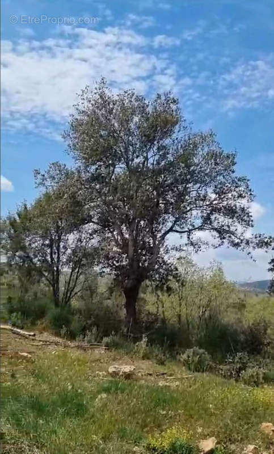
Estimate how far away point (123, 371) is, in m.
6.836
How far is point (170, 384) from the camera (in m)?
6.486
